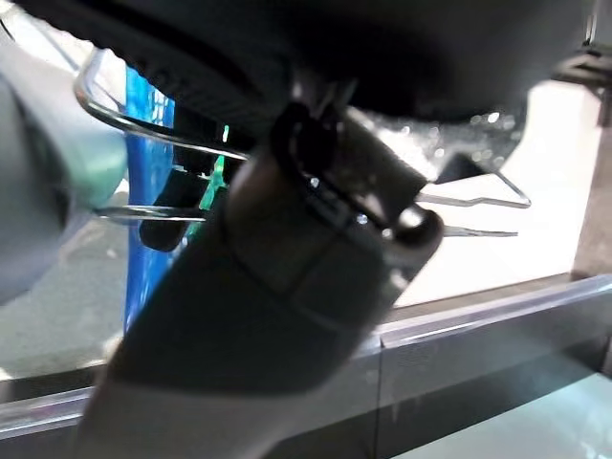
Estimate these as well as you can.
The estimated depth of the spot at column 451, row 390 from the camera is sixty-seven centimetres.
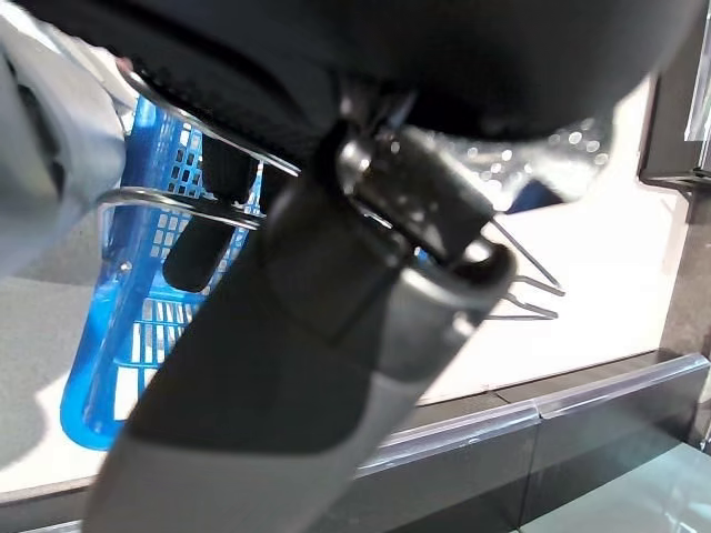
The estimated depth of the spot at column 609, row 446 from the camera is ninety-two centimetres.
